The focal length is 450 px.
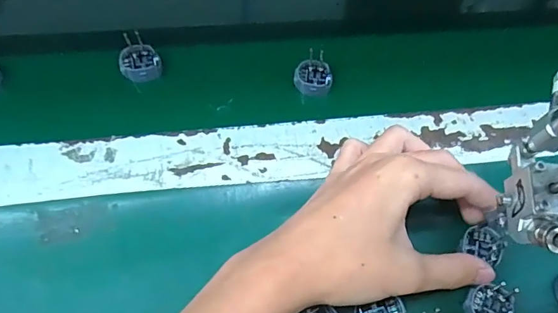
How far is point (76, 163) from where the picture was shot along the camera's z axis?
315mm

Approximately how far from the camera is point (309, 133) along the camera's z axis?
32.2cm

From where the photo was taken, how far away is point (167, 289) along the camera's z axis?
26.9cm

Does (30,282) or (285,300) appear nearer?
(285,300)

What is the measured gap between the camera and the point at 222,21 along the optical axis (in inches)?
48.29

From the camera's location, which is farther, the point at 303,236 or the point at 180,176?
the point at 180,176

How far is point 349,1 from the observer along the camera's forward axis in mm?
794

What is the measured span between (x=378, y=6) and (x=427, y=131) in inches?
21.55

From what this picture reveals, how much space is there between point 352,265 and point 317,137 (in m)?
0.125

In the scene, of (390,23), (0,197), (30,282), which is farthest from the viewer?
(390,23)

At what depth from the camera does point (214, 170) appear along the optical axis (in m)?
0.308

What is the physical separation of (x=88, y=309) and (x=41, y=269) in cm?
3.7

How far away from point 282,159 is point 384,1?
1.923 ft

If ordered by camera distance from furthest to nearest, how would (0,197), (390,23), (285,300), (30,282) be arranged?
1. (390,23)
2. (0,197)
3. (30,282)
4. (285,300)

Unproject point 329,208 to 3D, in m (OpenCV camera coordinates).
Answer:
(0.026, 0.027, 0.226)

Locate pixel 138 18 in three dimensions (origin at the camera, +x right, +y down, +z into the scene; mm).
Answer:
(-346, -344, 1232)

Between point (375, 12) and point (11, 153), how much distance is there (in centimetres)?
65.5

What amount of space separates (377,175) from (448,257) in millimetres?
63

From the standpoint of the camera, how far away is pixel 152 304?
26.6 centimetres

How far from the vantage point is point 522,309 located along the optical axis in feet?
0.784

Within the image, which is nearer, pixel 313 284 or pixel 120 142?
pixel 313 284

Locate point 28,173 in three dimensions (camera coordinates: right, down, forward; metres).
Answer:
(-0.159, 0.013, 0.313)

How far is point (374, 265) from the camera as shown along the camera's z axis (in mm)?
215
